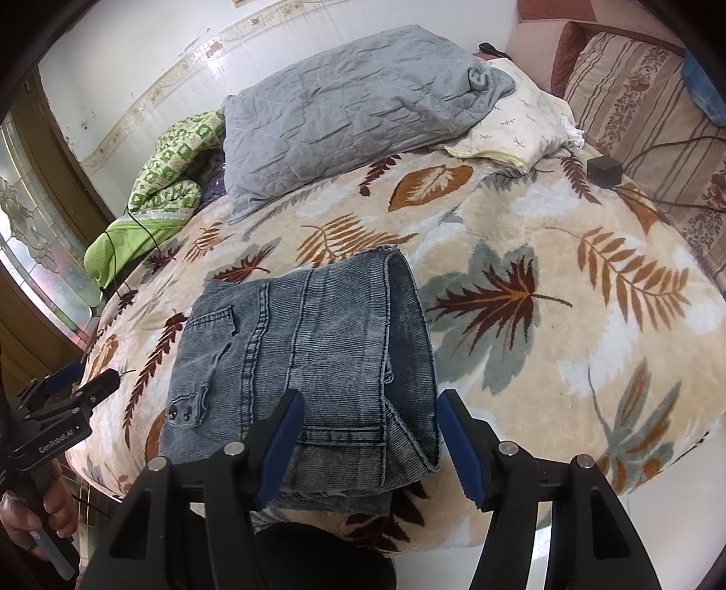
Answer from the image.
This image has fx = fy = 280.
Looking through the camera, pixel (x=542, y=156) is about 358 mm away.
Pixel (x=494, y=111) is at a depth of 352 mm.
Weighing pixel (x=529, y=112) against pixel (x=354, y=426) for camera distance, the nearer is pixel (x=354, y=426).
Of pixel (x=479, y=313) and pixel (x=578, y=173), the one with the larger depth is pixel (x=578, y=173).
